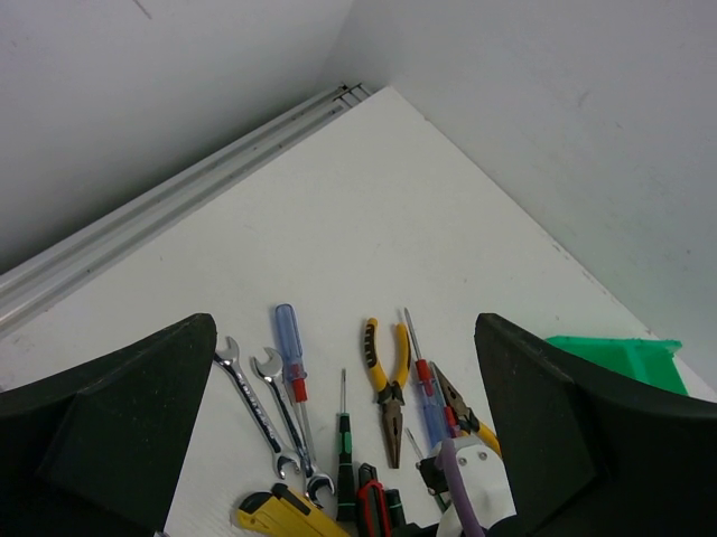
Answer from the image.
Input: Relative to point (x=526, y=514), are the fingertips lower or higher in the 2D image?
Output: higher
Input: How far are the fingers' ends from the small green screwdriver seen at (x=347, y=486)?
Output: roughly 32.0 cm
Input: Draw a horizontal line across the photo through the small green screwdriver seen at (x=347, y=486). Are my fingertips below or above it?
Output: above
